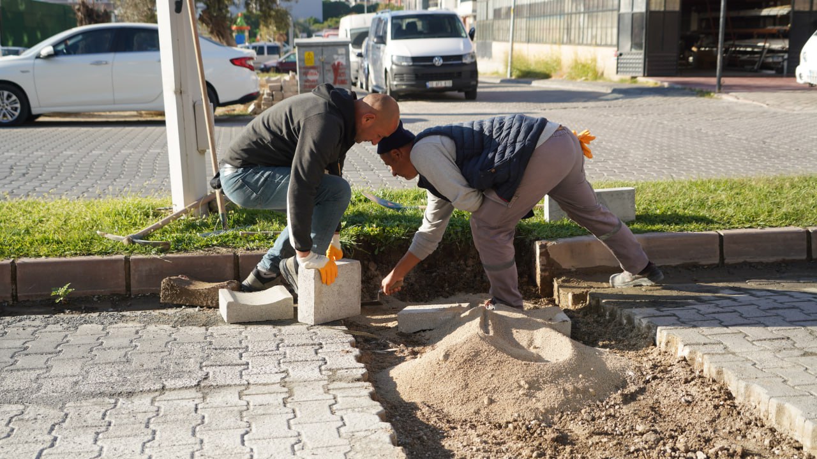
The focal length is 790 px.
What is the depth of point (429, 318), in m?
4.383
